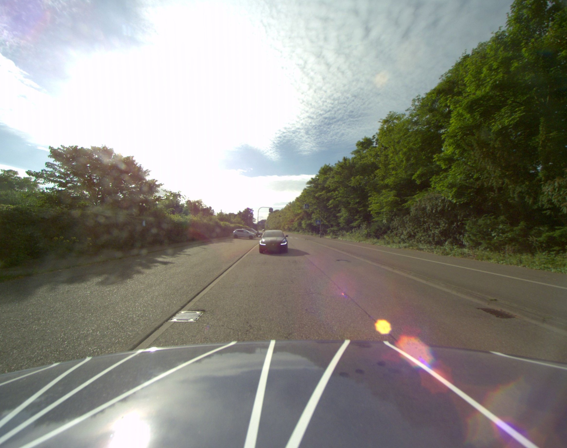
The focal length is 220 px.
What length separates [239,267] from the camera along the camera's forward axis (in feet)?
32.5

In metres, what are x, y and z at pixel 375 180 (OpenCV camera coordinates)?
(11.58, -5.45, 28.78)

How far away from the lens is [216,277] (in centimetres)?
765

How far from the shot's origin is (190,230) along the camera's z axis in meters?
21.9

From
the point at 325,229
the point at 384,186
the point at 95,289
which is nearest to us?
the point at 95,289

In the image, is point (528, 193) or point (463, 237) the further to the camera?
point (463, 237)

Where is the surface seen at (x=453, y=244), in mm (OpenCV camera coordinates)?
(10746, 1300, 14506)

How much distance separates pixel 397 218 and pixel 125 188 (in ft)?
87.4

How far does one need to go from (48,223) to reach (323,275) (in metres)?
10.9

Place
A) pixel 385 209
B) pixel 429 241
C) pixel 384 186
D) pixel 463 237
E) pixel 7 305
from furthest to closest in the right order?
pixel 384 186, pixel 385 209, pixel 429 241, pixel 463 237, pixel 7 305

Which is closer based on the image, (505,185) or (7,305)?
(7,305)

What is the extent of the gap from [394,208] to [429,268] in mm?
10653

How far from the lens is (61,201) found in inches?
736

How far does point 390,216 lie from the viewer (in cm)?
2292

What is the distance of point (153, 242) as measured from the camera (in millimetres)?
15661

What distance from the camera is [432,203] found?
13.7 m

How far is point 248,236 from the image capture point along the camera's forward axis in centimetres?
3496

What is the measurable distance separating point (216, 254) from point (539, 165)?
14.9m

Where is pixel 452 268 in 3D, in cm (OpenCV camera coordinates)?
(756, 201, 1022)

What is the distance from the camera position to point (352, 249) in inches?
792

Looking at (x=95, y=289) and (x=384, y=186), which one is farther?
(x=384, y=186)

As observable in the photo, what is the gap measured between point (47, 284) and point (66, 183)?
723 inches

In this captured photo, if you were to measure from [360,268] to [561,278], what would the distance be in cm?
628
